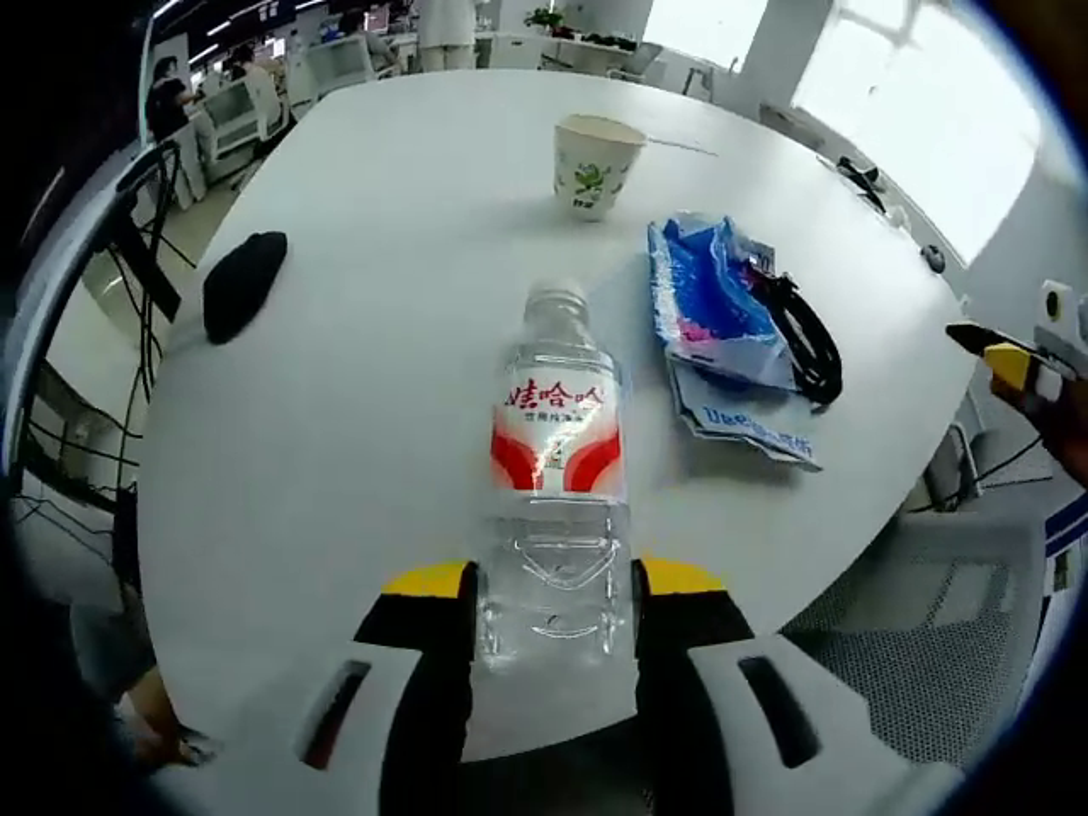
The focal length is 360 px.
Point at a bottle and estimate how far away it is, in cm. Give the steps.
Pixel: (546, 407)
Edge pixels: (493, 475), (623, 475)
Size in pixels = 623 - 493 = 130 px
Actual size ≈ 4.4 cm
Distance from the camera = focal length * actual size / size in pixels = 360 * 4.4 / 130 = 12.2 cm
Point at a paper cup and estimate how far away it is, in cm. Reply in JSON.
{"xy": [599, 148], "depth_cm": 20.8}
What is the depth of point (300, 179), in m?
0.273
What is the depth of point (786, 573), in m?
0.160
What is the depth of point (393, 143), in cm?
32.1
